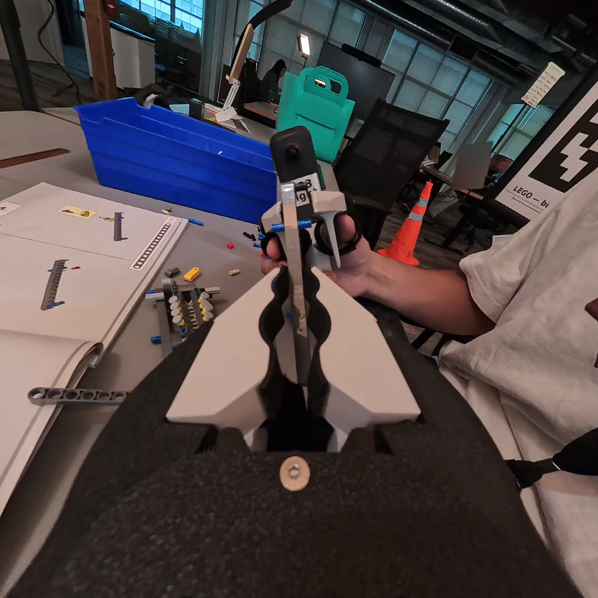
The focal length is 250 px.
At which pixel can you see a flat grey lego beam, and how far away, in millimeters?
[296,275], 143 millimeters

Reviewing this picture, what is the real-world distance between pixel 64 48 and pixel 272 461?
683.4cm

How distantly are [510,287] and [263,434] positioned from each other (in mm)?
347

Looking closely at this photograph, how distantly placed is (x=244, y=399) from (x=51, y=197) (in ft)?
1.463

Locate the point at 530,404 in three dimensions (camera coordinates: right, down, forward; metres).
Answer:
(0.225, 0.102, 0.243)

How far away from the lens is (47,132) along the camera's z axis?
1.596 feet

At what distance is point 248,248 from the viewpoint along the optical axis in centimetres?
40.8

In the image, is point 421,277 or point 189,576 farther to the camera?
point 421,277

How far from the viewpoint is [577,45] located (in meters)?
3.688

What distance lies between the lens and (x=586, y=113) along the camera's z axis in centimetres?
49.0

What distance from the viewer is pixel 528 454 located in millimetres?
257

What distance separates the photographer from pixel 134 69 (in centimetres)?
375.8

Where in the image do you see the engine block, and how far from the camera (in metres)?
[184,310], 0.231 metres

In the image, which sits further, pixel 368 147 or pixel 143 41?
pixel 143 41

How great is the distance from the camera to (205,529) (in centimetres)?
4.3

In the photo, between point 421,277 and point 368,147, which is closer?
point 421,277

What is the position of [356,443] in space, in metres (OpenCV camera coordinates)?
(0.013, 0.033, 0.058)

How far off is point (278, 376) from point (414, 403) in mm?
186

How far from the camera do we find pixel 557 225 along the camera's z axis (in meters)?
0.291

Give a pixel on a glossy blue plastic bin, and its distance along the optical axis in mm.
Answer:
(174, 161), 389 mm

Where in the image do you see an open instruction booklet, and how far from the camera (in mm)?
(64, 258), 266 mm

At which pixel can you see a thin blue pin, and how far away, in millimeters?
(304, 224), 159 millimeters

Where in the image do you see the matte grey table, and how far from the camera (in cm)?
(210, 245), 37.8 cm
